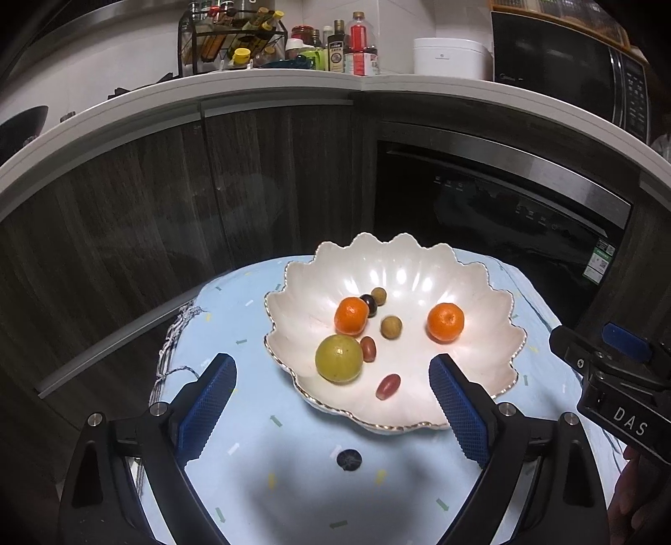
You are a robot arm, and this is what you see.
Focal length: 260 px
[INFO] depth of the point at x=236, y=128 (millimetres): 368
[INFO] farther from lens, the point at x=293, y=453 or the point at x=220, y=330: point at x=220, y=330
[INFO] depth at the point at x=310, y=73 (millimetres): 376
